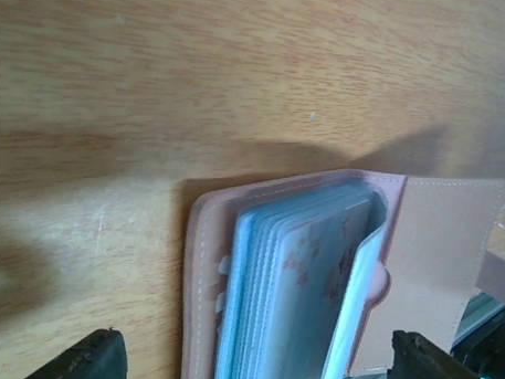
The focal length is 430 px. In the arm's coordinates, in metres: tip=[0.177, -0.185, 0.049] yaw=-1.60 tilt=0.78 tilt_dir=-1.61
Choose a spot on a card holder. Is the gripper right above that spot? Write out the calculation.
Card holder: at (440, 218)
Going straight down, the gripper lands at: (153, 271)
Offset right in the picture: about 0.121 m
Offset up in the picture: about -0.015 m, ignoring height (the point only appears above the landing spot because of the viewpoint)
Picture right, in the arm's axes = (cos(yaw), sin(yaw)) = (cos(-1.60), sin(-1.60)) = (-0.029, -1.000)
Picture up, in the arm's axes = (-sin(yaw), cos(yaw)) = (1.000, -0.029)
Move = offset right * picture right + offset up * picture up = 0.121 * (-0.029, -1.000) + (-0.015) * (1.000, -0.029) = (-0.019, -0.121) m
Target = tip + move = (0.177, -0.185) + (-0.019, -0.121) = (0.158, -0.306) m
Length of the move = sqrt((-0.019)^2 + (-0.121)^2) = 0.122 m
Lined up (within 0.02 m)? 0.122 >= 0.02, so no
